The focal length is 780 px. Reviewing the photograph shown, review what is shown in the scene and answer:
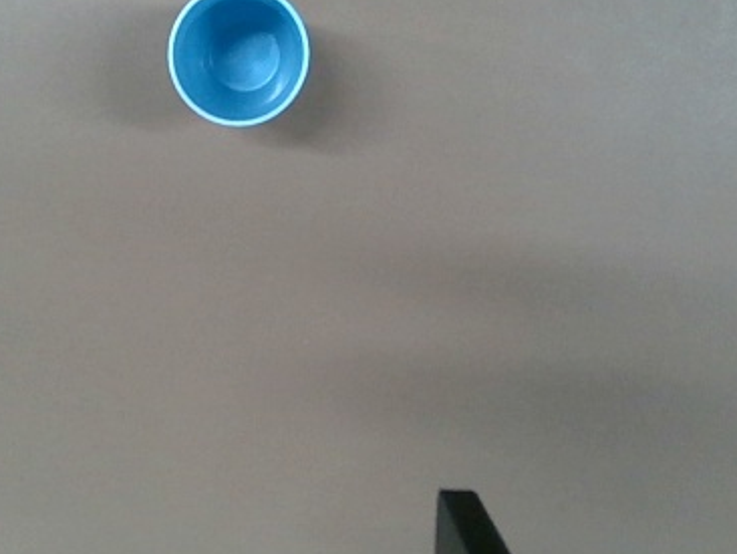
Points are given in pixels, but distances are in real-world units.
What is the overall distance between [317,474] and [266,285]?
0.506ft

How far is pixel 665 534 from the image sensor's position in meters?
0.649

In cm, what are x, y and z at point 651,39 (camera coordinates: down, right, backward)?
(-16.3, 19.2, -54.9)

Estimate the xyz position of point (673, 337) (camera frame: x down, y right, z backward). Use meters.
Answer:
(0.043, 0.221, -0.608)

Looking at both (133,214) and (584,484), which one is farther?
(584,484)

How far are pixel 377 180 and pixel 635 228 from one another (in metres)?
0.188

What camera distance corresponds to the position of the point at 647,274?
593mm

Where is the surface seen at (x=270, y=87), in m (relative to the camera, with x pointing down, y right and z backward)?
(-0.128, -0.066, -0.516)

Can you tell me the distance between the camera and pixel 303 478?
60.5 cm

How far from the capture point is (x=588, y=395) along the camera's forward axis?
61.2cm

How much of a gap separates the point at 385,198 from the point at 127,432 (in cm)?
26.0

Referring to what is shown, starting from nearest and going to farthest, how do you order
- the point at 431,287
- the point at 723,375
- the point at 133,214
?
the point at 133,214 → the point at 431,287 → the point at 723,375

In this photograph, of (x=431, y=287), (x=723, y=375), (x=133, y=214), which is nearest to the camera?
(x=133, y=214)

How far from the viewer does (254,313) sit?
567 millimetres

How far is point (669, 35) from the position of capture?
1.802ft

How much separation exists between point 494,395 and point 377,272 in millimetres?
130

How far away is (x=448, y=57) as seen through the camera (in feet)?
1.757

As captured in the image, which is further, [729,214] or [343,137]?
[729,214]

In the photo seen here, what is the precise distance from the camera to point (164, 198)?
1.763 feet

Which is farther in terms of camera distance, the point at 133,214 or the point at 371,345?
the point at 371,345

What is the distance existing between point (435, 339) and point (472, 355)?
30mm

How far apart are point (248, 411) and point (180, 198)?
0.169 metres

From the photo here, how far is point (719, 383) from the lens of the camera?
0.621 metres
